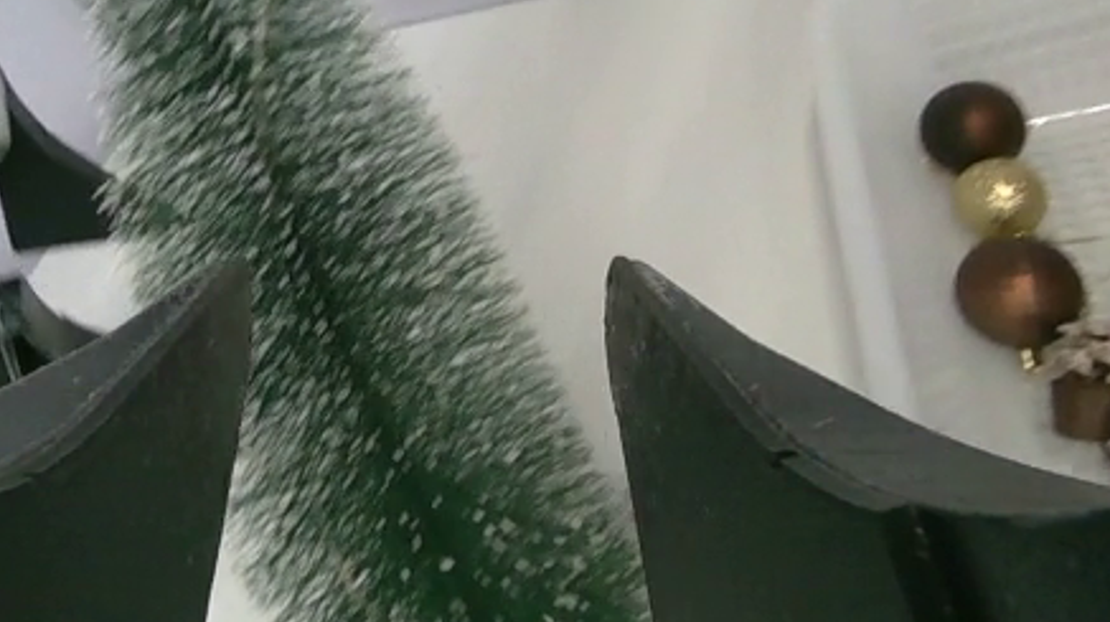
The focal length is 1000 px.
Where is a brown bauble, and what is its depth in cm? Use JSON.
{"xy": [1017, 288], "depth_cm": 39.4}
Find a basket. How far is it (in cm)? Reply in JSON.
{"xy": [1085, 8], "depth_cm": 46.2}
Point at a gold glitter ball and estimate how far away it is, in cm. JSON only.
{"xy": [999, 199], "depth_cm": 43.6}
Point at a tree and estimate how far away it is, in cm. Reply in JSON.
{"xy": [440, 569], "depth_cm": 30.4}
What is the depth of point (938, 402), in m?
0.419
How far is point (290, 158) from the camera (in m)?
0.260
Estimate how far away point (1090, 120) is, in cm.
47.6
